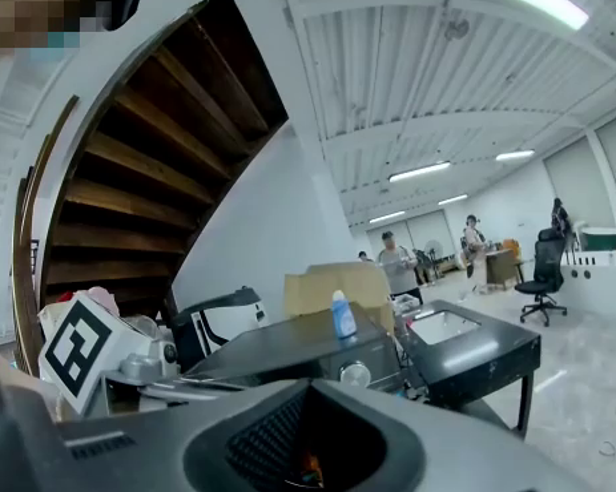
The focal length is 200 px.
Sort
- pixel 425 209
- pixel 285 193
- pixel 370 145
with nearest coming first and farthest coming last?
pixel 285 193 → pixel 370 145 → pixel 425 209

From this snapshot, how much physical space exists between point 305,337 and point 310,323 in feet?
0.50

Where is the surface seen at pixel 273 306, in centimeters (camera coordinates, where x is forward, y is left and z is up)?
(159.5, 29.1, -49.6)

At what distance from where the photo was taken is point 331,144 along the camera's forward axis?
7.747 feet

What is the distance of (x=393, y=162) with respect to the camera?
3.32 meters

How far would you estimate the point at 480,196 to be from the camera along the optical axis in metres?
4.43

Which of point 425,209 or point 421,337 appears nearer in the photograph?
point 421,337

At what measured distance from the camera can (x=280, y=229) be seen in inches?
66.57

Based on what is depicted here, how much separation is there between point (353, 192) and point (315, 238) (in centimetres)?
291.8

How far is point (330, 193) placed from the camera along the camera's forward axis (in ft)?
7.11

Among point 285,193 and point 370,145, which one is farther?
point 370,145

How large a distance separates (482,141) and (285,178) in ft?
12.52

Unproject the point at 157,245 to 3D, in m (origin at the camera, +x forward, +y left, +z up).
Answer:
(1.465, 1.243, 0.045)

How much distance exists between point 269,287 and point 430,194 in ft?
15.28

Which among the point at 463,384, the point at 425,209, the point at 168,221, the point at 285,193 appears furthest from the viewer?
the point at 425,209

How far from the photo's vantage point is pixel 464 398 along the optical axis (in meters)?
0.46

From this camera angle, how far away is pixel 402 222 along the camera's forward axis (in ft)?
15.64

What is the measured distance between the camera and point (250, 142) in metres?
1.76

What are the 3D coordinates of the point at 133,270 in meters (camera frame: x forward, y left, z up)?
(1.353, 1.430, -0.146)

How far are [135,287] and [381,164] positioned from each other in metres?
3.79

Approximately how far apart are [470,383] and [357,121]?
2580mm

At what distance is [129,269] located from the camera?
1.32 m

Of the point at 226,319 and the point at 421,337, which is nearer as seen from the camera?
the point at 421,337
